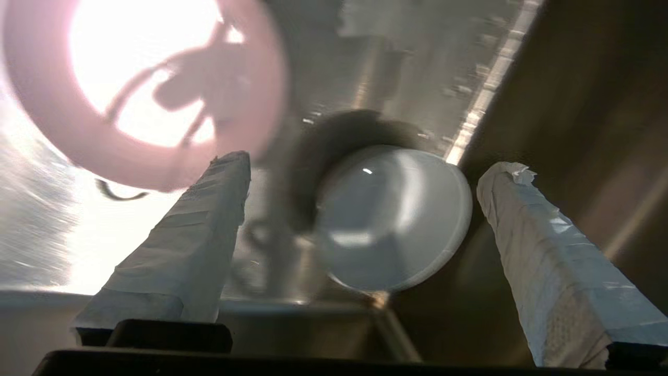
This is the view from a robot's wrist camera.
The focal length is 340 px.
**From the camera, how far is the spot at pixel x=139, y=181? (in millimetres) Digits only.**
219

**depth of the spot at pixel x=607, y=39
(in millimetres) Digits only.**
221

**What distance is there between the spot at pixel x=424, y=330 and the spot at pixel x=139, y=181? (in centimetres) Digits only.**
28.3

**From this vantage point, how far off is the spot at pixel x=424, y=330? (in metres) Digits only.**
0.332

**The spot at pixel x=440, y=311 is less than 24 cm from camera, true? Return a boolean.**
False

